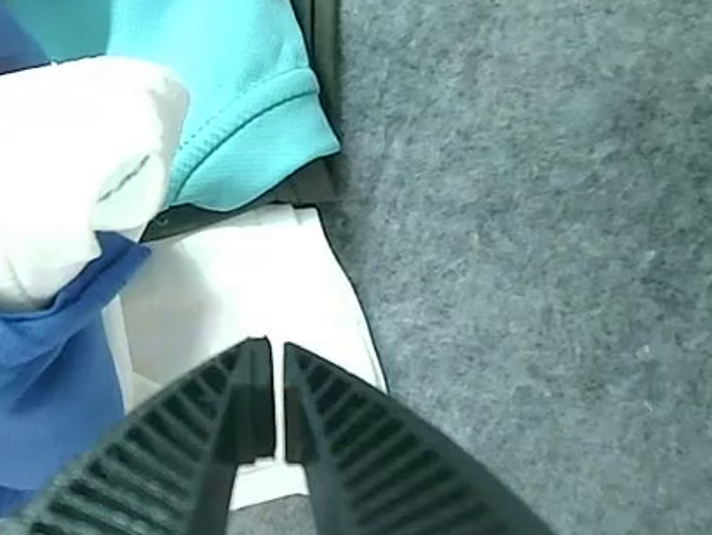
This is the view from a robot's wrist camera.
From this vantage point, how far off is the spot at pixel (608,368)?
From the lens, the spot at pixel (608,368) is about 26.5 cm away.
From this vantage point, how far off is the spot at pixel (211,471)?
From the lens, the spot at pixel (211,471) is about 10.1 cm away.
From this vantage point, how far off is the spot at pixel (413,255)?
From the lens, the spot at pixel (413,255) is about 26.8 cm away.
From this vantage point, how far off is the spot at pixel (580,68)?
From the lens, the spot at pixel (580,68) is about 26.3 cm away.
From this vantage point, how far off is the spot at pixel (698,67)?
From the lens, the spot at pixel (698,67) is about 26.1 cm away.
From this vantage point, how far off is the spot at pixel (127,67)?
From the lens, the spot at pixel (127,67) is about 14.1 cm away.
